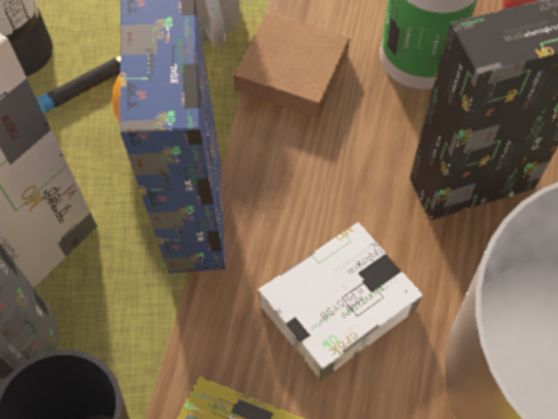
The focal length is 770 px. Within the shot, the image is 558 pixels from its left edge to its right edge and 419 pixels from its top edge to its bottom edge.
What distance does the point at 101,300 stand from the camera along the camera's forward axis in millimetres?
563

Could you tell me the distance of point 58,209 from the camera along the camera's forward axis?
53.9cm

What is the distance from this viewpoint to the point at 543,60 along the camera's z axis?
17.61 inches

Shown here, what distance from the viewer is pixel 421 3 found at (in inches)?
22.60

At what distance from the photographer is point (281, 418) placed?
0.49 m

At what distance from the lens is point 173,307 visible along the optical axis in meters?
0.56
